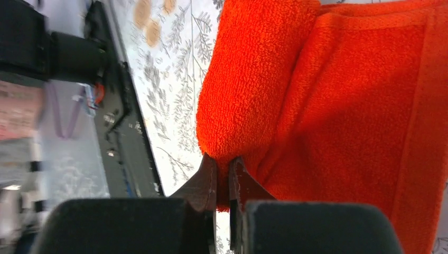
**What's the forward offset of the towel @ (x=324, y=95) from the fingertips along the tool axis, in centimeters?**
1.4 cm

